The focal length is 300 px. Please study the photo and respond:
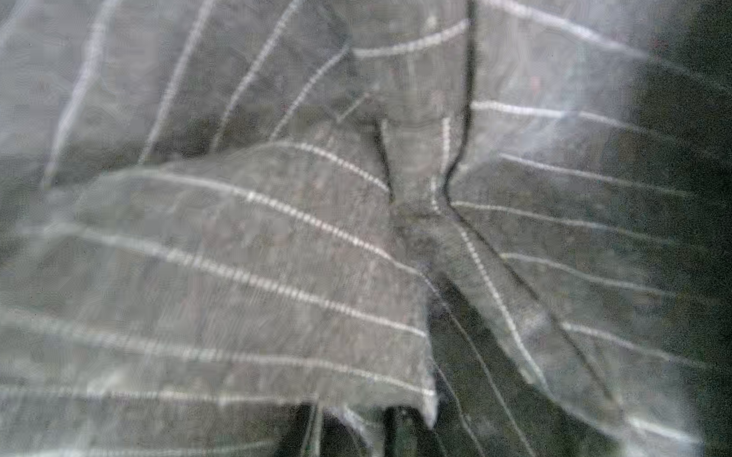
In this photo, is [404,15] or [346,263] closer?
[404,15]

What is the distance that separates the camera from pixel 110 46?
54 mm

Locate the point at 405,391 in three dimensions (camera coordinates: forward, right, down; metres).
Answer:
(0.082, 0.011, 0.042)

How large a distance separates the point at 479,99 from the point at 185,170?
0.207 ft

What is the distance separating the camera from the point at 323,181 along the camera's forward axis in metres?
0.075

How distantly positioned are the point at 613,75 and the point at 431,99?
3.9cm

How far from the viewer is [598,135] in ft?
0.237

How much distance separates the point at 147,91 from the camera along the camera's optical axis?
5.9 cm

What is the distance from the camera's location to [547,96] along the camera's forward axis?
0.065m

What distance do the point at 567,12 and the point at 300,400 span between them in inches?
3.65

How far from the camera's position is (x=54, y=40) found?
0.051 metres

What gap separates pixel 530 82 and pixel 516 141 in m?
0.015

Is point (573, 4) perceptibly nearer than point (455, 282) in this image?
Yes

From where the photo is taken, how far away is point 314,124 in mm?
76

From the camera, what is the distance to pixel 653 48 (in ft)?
0.206

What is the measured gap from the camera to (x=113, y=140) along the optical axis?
61 millimetres

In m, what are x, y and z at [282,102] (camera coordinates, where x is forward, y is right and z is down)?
(0.071, -0.020, -0.028)

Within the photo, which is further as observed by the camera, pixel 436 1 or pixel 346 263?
pixel 346 263

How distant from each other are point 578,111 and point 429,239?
45 millimetres

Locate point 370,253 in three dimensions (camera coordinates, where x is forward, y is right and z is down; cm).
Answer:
(8.3, 0.1, 0.6)
